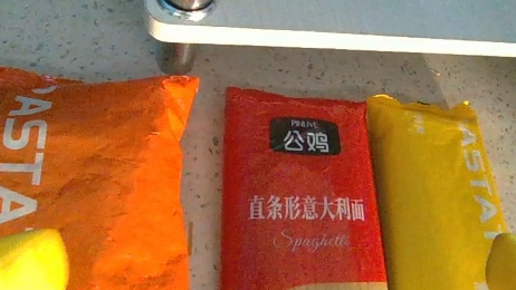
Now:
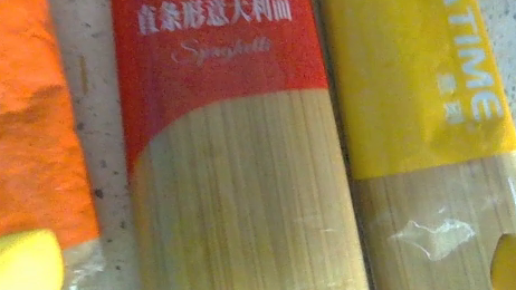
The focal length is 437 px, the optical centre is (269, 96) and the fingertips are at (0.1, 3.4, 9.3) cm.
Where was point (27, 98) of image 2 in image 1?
[164, 265]
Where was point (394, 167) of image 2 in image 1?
out of view
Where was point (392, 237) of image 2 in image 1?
out of view
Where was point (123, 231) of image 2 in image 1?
out of view
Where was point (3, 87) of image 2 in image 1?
[151, 255]
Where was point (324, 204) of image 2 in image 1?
out of view
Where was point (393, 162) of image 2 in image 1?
out of view
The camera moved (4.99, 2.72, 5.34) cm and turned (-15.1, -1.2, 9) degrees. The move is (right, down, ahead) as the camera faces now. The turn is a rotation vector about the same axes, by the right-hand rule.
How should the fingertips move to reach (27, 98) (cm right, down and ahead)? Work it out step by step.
Same point in image 1: (164, 265)
Lens distortion: small
Without the rotation = (164, 265) rotated by (15.1, 1.2, -9) degrees = (197, 155)
Shift in x = 197 − 27 = 170 px
Pixels from centre = 197 − 269 = -72 px
Depth = (focal length × move right − pixels from centre × move ahead) ÷ shift = (437 × 4.99 − (-72) × 5.34) ÷ 170 = (2180.63 − (-384.48)) ÷ 170 = 2565.11 ÷ 170 = 15.1 cm
Right of the camera = (x − centre x) × depth ÷ focal length = (27 − 269) × 15.1 ÷ 437 = -8.4 cm
Down from the camera = (y − centre y) × depth ÷ focal length = (98 − 96) × 15.1 ÷ 437 = 0.1 cm
Offset = (right, down, depth) − fingertips = (-8.4, 0.1, 15.1) − (0.1, 3.4, 9.3) = (-8.5, -3.3, 5.8) cm
Between the fingers? no
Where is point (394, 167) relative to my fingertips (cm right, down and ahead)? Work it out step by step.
Same point in image 1: out of view, so can't triangulate
Depth ≈ 17.7 cm
Right of the camera = (x − centre x) × depth ÷ focal length = (394 − 269) × 17.7 ÷ 437 = 5.1 cm
Down from the camera = (y − centre y) × depth ÷ focal length = (167 − 96) × 17.7 ÷ 437 = 2.9 cm
Offset = (right, down, depth) − fingertips = (5.1, 2.9, 17.7) − (0.1, 3.4, 9.3) = (5.0, -0.5, 8.4) cm
Between the fingers? no
